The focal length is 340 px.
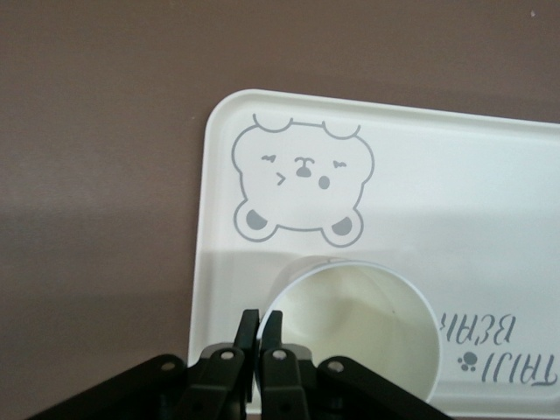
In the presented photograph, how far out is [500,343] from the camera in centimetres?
26.0

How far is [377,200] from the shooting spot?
0.816 feet

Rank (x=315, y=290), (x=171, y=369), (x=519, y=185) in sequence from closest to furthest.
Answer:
(x=171, y=369) < (x=315, y=290) < (x=519, y=185)

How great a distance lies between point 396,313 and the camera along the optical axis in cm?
18.4

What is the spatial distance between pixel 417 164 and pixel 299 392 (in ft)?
0.666

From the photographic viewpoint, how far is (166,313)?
0.238m

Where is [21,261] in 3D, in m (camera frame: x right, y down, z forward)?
(-0.178, 0.032, 0.228)

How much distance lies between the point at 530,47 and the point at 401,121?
124 millimetres

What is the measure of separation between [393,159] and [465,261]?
0.313 ft

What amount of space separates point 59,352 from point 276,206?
7.09 inches

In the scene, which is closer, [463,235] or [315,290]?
[315,290]

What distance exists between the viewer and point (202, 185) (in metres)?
0.226

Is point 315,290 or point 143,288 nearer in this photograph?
point 315,290

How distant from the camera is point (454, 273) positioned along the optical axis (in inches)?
10.06

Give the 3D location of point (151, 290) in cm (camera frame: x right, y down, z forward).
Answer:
(-9.2, 5.4, 23.7)

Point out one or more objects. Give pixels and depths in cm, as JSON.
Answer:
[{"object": "cup", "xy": [367, 325], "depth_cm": 20.2}, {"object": "tray", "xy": [490, 193], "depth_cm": 25.8}]

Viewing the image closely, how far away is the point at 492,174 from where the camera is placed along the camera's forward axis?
25.8 centimetres

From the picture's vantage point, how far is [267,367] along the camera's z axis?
4.44 inches
